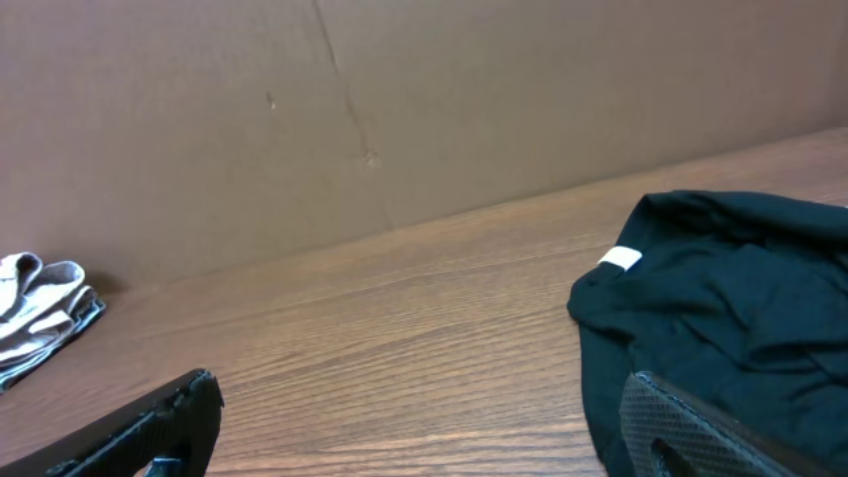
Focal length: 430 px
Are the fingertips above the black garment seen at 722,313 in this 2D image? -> No.
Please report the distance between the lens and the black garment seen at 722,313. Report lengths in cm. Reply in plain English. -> Roughly 28.9 centimeters.
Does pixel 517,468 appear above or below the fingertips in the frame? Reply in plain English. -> Pixel 517,468 appears below the fingertips in the frame.
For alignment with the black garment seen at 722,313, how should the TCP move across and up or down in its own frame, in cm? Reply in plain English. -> The in-plane displacement from the gripper axis to the black garment seen at 722,313 amounts to 20.4 centimeters to the right and 9.6 centimeters down.
